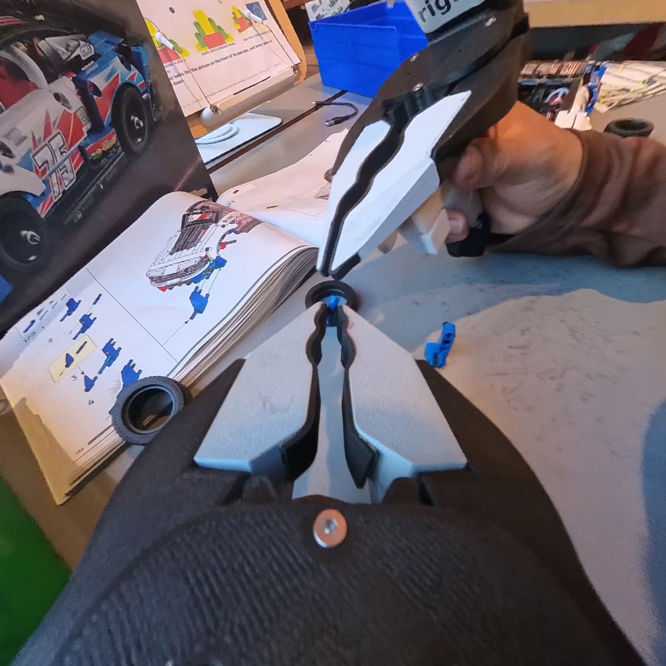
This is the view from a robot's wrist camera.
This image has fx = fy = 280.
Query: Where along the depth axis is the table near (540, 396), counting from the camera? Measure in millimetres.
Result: The camera is 178mm from the table near (540, 396).
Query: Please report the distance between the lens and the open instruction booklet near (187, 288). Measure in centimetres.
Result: The depth is 24.0cm.
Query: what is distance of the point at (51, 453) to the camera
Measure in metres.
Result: Roughly 0.189m from the viewpoint.
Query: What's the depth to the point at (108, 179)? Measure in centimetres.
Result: 28.3cm from the camera.
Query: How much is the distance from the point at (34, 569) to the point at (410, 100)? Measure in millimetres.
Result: The distance is about 306mm.
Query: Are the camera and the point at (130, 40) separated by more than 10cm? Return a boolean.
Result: True
